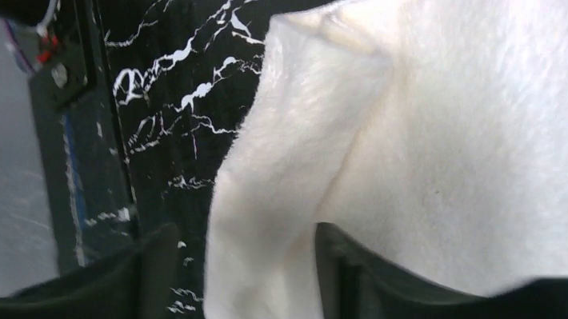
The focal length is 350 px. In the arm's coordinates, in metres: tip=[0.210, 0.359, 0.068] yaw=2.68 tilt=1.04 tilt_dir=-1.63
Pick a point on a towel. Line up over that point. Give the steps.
Towel: at (421, 137)
Where the gripper would land: (270, 226)
Gap right in the image: about 0.066 m
Gap up in the image: about 0.038 m
Image right, in the arm's axes = (cos(yaw), sin(yaw)) = (cos(2.68), sin(2.68)) = (-0.895, 0.445)
Image up, in the arm's axes = (-sin(yaw), cos(yaw)) = (-0.445, -0.895)
Move = gap right * image right + gap up * image up = 0.066 * (-0.895, 0.445) + 0.038 * (-0.445, -0.895) = (-0.076, -0.005) m
Target = tip + move = (0.210, 0.359) + (-0.076, -0.005) = (0.134, 0.354) m
Distance to move = sqrt((-0.076)^2 + (-0.005)^2) = 0.076 m
Lined up before the move (within 0.02 m)? 0.076 >= 0.02, so no
